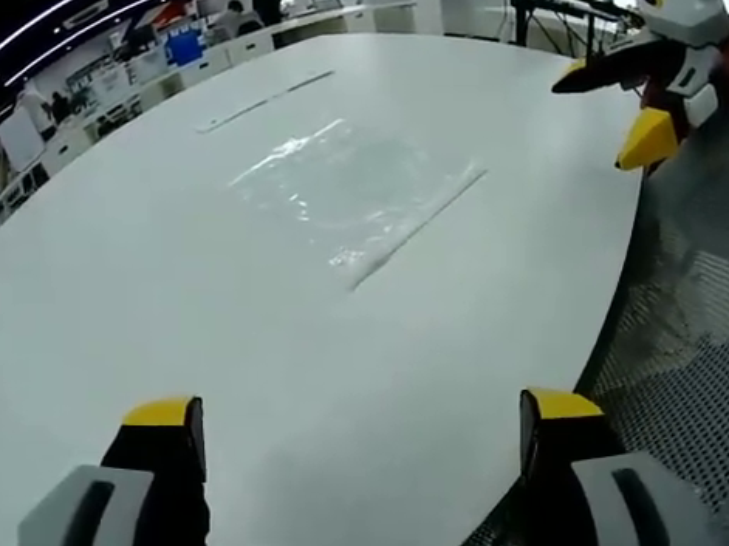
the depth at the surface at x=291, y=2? Roughly 4.087 m
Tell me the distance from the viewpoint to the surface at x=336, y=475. Roughly 0.136 m
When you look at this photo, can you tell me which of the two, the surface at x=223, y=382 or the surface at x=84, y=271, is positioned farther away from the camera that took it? The surface at x=84, y=271
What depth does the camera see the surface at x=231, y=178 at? Roughly 0.333 m
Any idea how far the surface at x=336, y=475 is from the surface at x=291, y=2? Roughly 6.272 m
